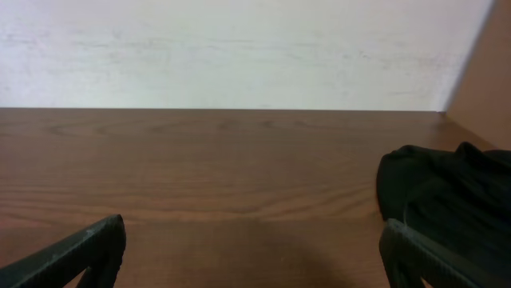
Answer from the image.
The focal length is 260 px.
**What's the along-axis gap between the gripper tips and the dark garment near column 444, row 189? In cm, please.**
20.5

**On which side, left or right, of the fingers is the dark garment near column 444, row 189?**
right

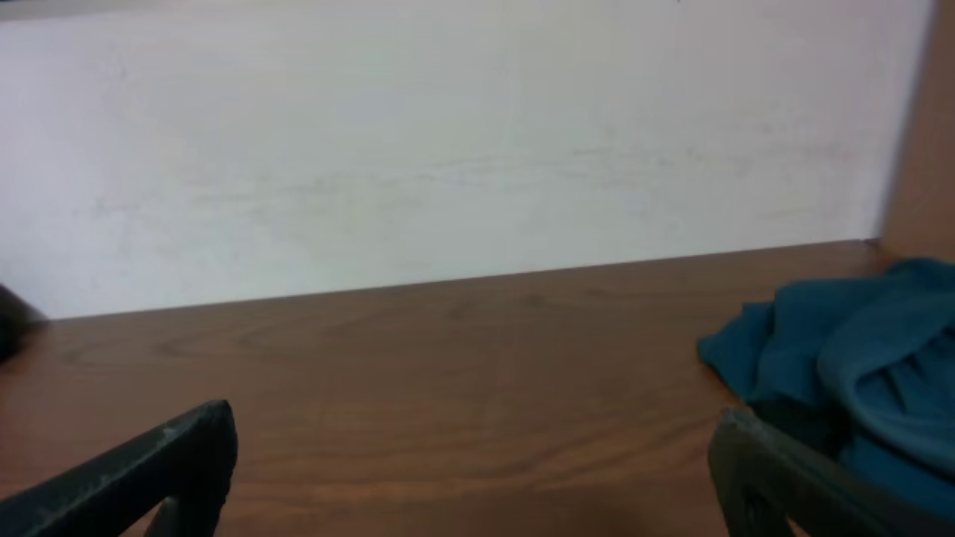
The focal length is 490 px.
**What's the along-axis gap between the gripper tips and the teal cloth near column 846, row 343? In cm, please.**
18.6

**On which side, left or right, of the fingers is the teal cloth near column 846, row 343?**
right

